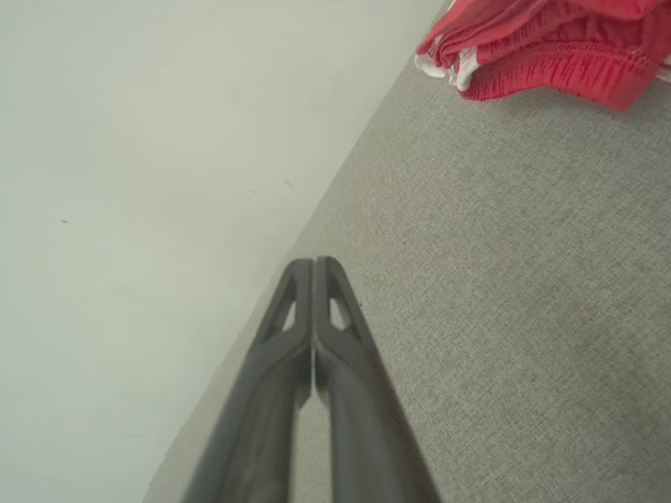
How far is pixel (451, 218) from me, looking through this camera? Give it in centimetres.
27.2 cm, roughly.
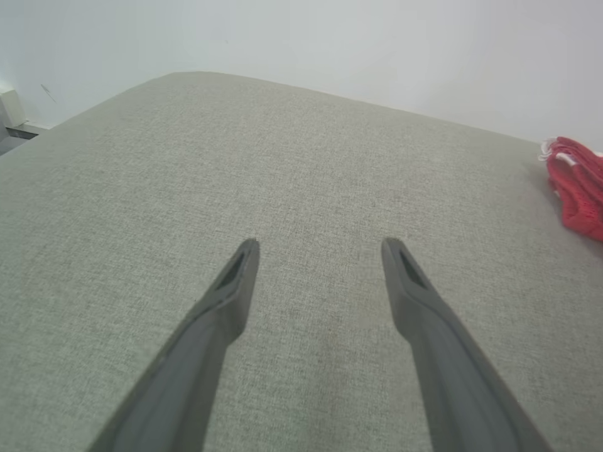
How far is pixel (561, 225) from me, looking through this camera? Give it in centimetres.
24.4 cm, roughly.
